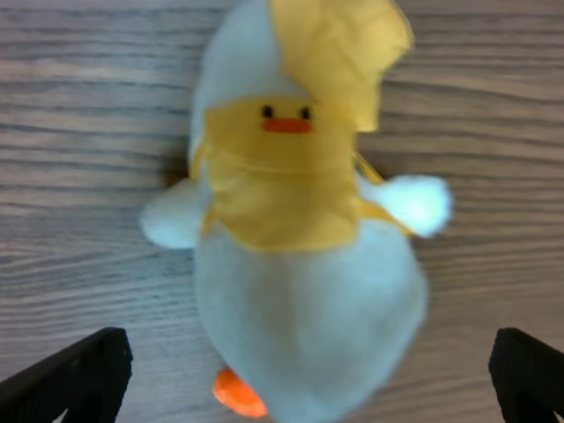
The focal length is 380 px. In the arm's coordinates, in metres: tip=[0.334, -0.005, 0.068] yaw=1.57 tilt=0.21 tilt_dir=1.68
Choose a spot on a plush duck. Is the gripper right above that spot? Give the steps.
Plush duck: pixel (296, 225)
Where the gripper would land: (303, 349)
Error right in the picture ≈ 0.001 m
Error up in the picture ≈ 0.028 m
Picture right, in the arm's axes = (cos(yaw), sin(yaw)) = (cos(1.57), sin(1.57)) = (0.001, 1.000)
Picture up, in the arm's axes = (-sin(yaw), cos(yaw)) = (-1.000, 0.001)
Move = error right × picture right + error up × picture up = 0.001 × (0.001, 1.000) + 0.028 × (-1.000, 0.001) = (-0.028, 0.001) m
Target = tip + move = (0.334, -0.005) + (-0.028, 0.001) = (0.306, -0.004) m
Distance to move = √((-0.028)² + 0.001²) = 0.028 m
Lined up (within 0.02 m)? 0.028 ≥ 0.02, so no
